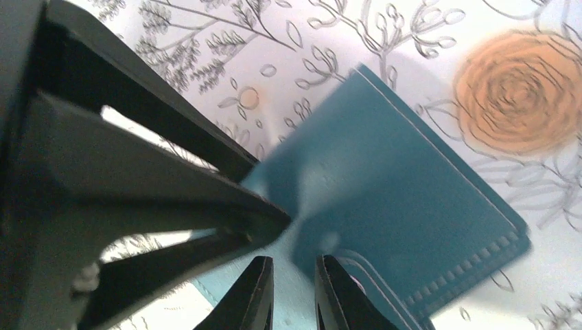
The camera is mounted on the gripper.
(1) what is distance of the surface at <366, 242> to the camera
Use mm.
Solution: 95 mm.
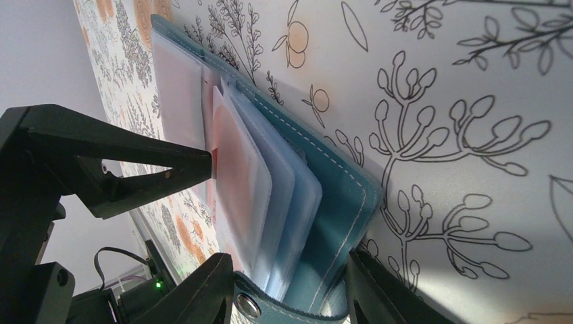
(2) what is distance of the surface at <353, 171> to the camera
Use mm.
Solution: 81 mm.
